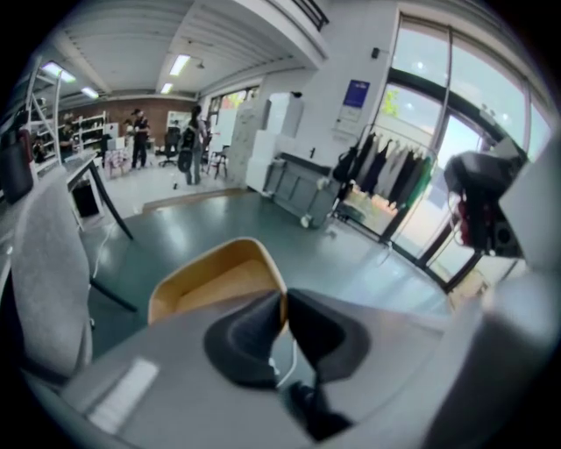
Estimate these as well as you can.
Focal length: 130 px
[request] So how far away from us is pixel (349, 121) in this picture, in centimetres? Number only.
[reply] 145.0
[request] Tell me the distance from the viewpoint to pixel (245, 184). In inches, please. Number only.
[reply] 97.4
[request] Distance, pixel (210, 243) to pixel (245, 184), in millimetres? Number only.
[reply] 1752
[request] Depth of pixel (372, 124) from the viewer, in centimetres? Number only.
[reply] 130.5
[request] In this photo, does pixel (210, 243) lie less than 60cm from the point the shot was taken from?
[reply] no
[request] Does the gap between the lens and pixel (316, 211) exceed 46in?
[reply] yes
